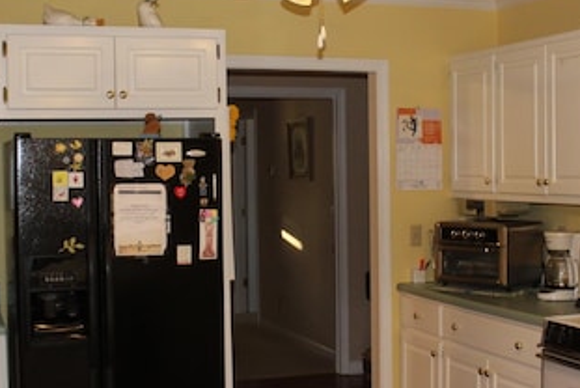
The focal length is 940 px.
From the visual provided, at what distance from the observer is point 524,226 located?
4.56 m

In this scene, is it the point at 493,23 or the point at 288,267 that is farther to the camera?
the point at 288,267

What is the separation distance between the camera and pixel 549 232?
180 inches

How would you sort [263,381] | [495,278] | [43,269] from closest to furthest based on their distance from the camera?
[43,269] → [495,278] → [263,381]

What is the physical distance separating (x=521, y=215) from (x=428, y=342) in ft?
2.85

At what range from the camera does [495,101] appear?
184 inches

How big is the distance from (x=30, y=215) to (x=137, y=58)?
2.76 feet

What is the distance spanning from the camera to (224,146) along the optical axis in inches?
165

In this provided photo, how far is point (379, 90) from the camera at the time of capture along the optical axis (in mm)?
5004

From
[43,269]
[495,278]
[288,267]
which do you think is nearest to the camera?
[43,269]

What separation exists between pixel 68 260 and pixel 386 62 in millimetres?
2075

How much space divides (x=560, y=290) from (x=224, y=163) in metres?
1.65

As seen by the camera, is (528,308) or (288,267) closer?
(528,308)

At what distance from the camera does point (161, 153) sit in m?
3.90

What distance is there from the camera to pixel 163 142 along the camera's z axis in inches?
154

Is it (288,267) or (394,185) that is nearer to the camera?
(394,185)

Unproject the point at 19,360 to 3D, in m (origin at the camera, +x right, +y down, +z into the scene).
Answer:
(-1.08, 0.67, 3.76)

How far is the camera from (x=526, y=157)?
4.43 meters

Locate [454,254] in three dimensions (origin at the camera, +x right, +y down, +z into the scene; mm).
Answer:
(825, 305, 4723)

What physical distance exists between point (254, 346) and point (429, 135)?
12.2 ft

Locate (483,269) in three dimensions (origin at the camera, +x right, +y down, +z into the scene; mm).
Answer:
(942, 367, 4558)

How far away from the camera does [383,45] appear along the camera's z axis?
4983 millimetres

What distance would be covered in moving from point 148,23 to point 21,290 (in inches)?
51.2
